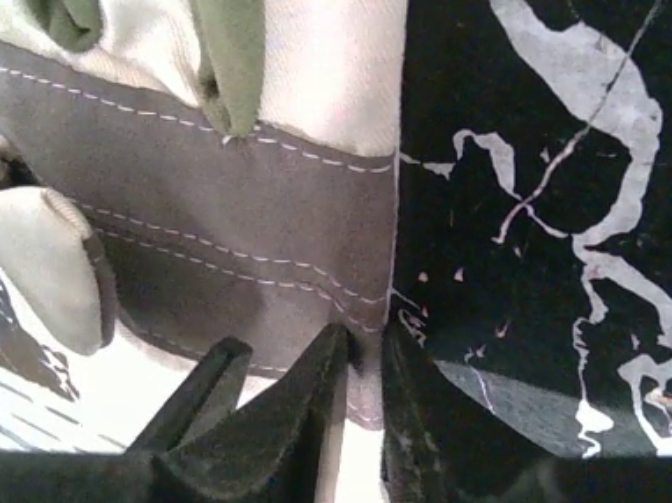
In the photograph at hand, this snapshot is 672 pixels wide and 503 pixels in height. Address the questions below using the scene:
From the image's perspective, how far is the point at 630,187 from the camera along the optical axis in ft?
0.321

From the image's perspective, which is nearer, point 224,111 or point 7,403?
point 224,111

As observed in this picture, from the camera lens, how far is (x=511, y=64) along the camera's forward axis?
9.7cm

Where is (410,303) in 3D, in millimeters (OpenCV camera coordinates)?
(15, 11, 141)

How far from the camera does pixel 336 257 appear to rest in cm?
13.2

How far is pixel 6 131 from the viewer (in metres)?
0.162

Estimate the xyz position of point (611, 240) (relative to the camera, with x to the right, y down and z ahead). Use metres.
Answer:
(0.043, -0.002, 0.105)

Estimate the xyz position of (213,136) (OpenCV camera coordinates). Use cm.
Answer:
(-2.2, -2.1, 12.7)

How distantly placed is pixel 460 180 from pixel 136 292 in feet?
0.319

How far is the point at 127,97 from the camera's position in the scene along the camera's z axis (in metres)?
0.133

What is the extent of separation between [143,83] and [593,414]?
0.106m

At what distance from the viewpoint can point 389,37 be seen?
9.8 centimetres

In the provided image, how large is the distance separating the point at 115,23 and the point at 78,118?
0.029 metres

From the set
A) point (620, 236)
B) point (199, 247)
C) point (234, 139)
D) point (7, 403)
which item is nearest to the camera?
point (620, 236)

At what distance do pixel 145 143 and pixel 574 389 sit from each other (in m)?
0.096

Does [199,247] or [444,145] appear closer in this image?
[444,145]

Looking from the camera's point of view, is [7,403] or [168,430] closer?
[168,430]

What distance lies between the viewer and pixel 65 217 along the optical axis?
15.3 cm

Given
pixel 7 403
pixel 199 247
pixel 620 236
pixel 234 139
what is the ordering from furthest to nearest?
pixel 7 403 → pixel 199 247 → pixel 234 139 → pixel 620 236

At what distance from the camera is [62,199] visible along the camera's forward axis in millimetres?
153

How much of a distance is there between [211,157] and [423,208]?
41 millimetres

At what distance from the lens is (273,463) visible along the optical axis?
73 millimetres

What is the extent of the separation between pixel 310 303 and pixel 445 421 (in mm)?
61
